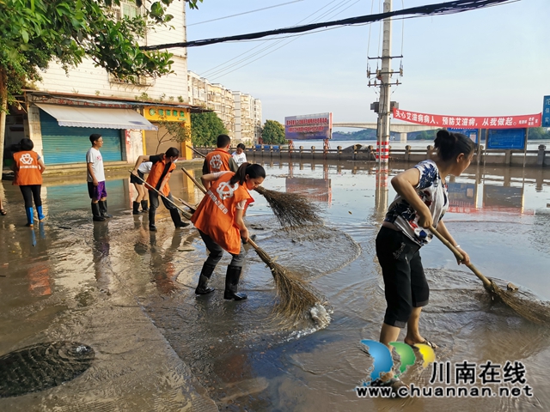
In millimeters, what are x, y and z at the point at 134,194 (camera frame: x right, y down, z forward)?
(-3866, -319, 10805)

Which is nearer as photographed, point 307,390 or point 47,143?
point 307,390

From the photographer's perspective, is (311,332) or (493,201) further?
(493,201)

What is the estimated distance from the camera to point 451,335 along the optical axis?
300cm

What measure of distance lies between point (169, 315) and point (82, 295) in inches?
39.3

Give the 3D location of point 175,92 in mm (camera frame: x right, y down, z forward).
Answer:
(-5462, -6266, 21609)

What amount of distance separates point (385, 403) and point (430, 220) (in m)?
1.08

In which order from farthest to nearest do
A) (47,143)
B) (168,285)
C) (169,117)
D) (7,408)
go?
(169,117)
(47,143)
(168,285)
(7,408)

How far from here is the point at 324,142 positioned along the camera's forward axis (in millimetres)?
30719

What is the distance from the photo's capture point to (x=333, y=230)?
6.55m

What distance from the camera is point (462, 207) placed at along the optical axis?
8.61 meters

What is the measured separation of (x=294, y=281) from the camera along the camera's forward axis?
3.53 meters

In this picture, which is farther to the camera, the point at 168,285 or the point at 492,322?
the point at 168,285

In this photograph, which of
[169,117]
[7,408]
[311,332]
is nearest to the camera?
[7,408]

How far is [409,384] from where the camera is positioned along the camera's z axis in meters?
2.42

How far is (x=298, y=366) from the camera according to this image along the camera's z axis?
258 cm

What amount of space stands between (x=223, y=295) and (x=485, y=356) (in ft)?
7.33

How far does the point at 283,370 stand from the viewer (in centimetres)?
254

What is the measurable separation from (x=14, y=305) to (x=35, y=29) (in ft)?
7.59

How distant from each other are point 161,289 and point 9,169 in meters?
15.7

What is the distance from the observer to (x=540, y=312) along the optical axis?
315 cm

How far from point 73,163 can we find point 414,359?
18.2m

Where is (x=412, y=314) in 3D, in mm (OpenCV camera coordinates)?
(922, 732, 2643)
